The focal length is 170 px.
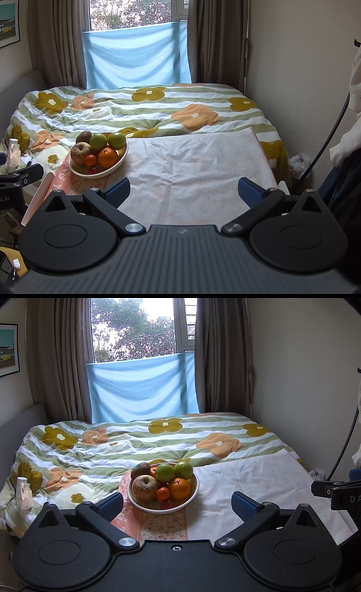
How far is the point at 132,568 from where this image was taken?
4.7 centimetres

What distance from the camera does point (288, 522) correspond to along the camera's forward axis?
65mm

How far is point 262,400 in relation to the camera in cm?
135.1

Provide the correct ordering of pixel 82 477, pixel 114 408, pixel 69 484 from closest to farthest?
pixel 69 484 < pixel 82 477 < pixel 114 408

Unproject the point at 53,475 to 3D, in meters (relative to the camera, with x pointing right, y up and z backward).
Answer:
(-0.747, -0.120, -0.809)

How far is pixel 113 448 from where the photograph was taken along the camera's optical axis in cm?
108.4

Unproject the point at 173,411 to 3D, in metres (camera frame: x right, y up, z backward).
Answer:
(-0.037, 0.465, -1.739)

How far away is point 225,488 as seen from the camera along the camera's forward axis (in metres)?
0.466

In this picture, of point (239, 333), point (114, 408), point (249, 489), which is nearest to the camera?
point (249, 489)

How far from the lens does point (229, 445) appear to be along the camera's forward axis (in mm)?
1019

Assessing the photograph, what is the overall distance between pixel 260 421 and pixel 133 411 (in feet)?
4.179

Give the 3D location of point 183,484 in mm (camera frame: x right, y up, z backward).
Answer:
(17, -74, -425)

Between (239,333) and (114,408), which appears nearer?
(239,333)

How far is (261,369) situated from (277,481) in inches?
48.40

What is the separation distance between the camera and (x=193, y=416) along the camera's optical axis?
1422 mm

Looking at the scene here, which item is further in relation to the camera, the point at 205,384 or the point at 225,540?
the point at 205,384

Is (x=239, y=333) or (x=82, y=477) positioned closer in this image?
(x=82, y=477)

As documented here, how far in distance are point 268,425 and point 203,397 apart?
2.259 feet

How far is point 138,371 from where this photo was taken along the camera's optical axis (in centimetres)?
148.3

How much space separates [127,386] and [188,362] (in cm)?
66.3

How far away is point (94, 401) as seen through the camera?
60.83 inches

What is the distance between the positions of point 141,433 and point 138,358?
82.8 centimetres

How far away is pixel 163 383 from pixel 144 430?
0.652 metres
